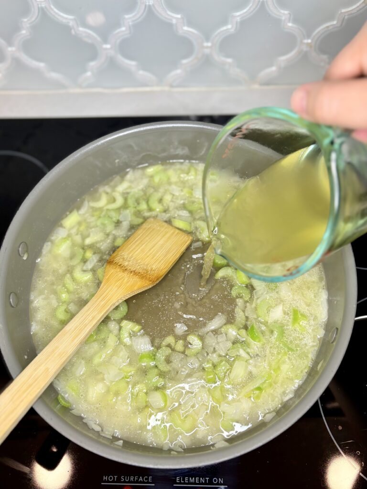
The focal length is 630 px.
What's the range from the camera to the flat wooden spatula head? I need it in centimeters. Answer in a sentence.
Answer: The camera is 50.6 centimetres from the flat wooden spatula head.
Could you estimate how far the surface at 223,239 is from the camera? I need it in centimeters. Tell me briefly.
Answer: Roughly 47.0 centimetres from the viewpoint.
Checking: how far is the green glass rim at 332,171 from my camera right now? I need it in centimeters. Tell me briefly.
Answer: Looks like 35.9 centimetres.
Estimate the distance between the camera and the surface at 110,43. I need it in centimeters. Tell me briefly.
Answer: Looks like 53.9 centimetres.
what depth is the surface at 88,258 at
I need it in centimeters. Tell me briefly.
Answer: It's roughly 53.1 centimetres from the lens.
